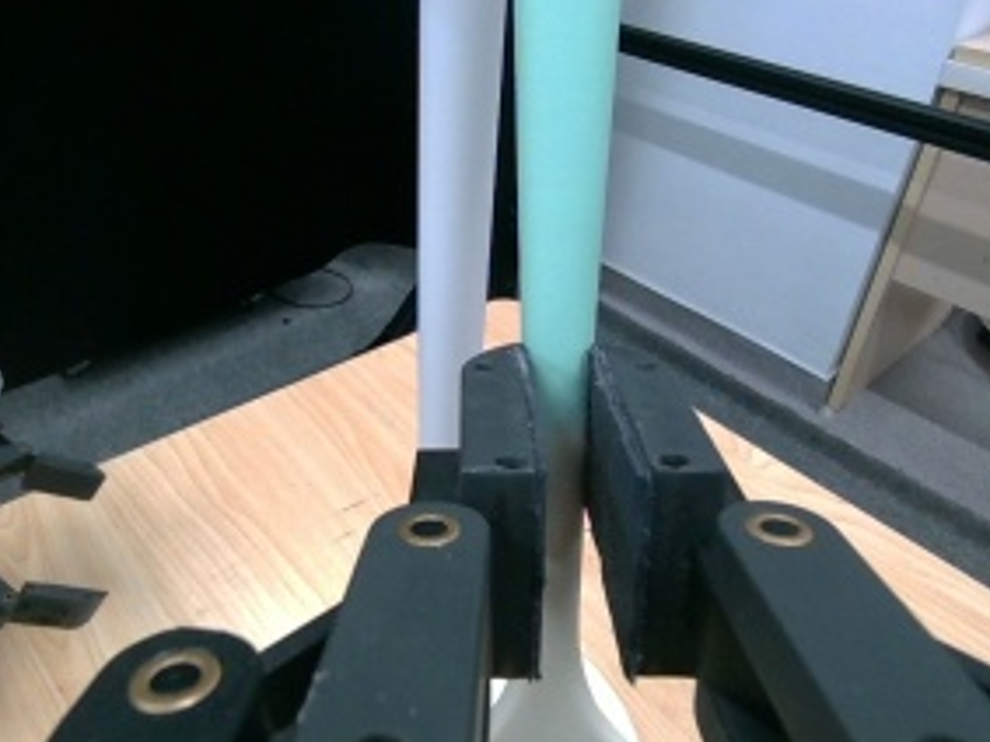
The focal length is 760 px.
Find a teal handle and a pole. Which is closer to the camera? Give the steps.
Teal handle: pixel (568, 169), depth ≈ 8.5 cm
Pole: pixel (460, 169), depth ≈ 17.6 cm
Compare the depths: 8.5 < 17.6
Answer: teal handle
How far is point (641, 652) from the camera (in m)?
0.081
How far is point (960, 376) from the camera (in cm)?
175.4
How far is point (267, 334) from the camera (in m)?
1.749
